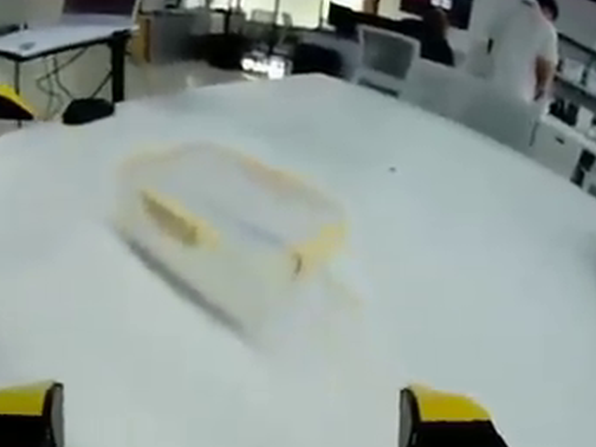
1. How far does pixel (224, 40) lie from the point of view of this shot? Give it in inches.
185.5 inches or so.
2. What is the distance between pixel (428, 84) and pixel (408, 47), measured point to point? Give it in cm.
approx 116.8 centimeters
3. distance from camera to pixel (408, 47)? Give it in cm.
It's roughly 202.0 centimeters from the lens.
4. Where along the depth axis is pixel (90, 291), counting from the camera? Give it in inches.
The camera is 9.6 inches from pixel (90, 291).
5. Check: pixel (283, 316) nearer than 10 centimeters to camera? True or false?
false
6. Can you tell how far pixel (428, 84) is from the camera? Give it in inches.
42.4 inches.
